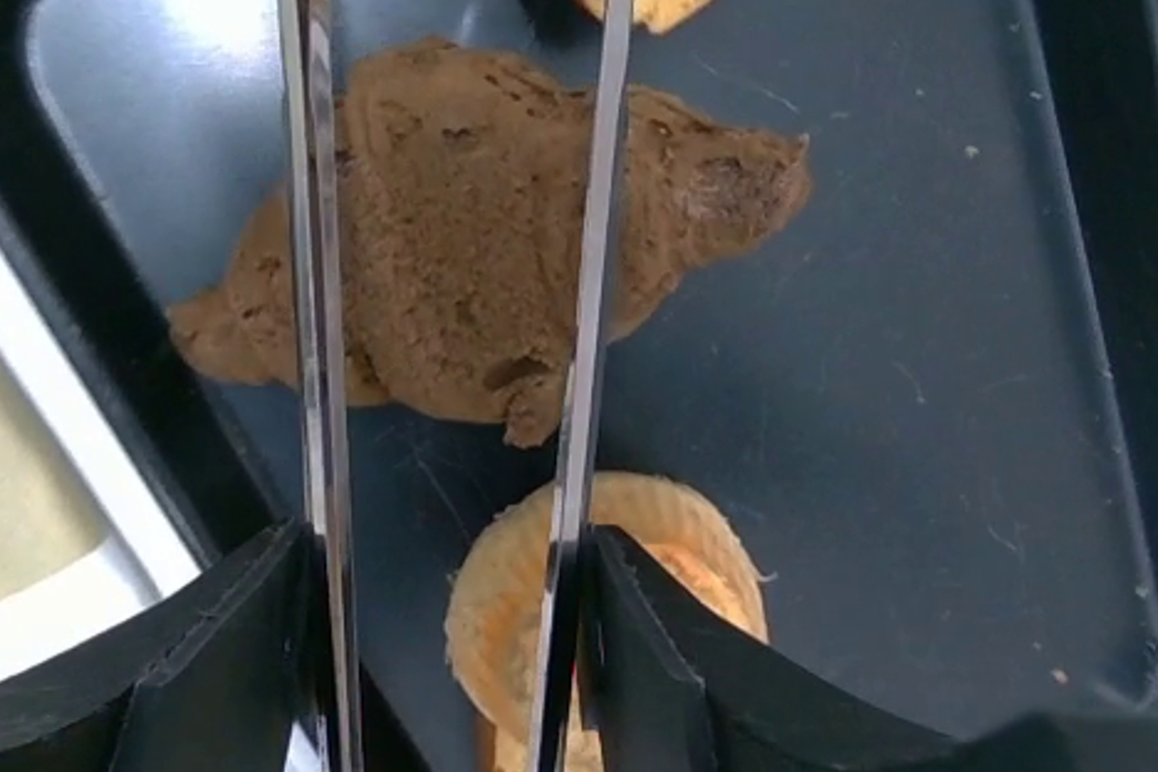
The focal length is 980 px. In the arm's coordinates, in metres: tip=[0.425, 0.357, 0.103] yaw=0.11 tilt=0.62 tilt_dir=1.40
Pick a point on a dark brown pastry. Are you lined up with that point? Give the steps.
Dark brown pastry: pixel (491, 241)
Spot straight below the gripper: (395, 407)
Error right in the picture ≈ 0.013 m
Error up in the picture ≈ 0.043 m
Picture right, in the arm's axes = (cos(yaw), sin(yaw)) = (cos(0.11), sin(0.11)) = (0.994, 0.110)
Picture up, in the arm's axes = (-sin(yaw), cos(yaw)) = (-0.110, 0.994)
Move = error right * picture right + error up * picture up = 0.013 * (0.994, 0.110) + 0.043 * (-0.110, 0.994) = (0.008, 0.044) m
Goal = tip + move = (0.425, 0.357) + (0.008, 0.044) = (0.433, 0.401) m
Length of the move = sqrt(0.008^2 + 0.044^2) = 0.045 m
Lined up (within 0.02 m)? 0.045 >= 0.02, so no
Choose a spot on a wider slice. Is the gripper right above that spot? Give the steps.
Wider slice: pixel (681, 528)
Spot straight below the gripper: (395, 407)
Error right in the picture ≈ 0.051 m
Error up in the picture ≈ -0.014 m
Picture right, in the arm's axes = (cos(yaw), sin(yaw)) = (cos(0.11), sin(0.11)) = (0.994, 0.110)
Picture up, in the arm's axes = (-sin(yaw), cos(yaw)) = (-0.110, 0.994)
Move = error right * picture right + error up * picture up = 0.051 * (0.994, 0.110) + (-0.014) * (-0.110, 0.994) = (0.052, -0.008) m
Goal = tip + move = (0.425, 0.357) + (0.052, -0.008) = (0.477, 0.349) m
Length of the move = sqrt(0.052^2 + (-0.008)^2) = 0.053 m
Lined up (within 0.02 m)? 0.053 >= 0.02, so no
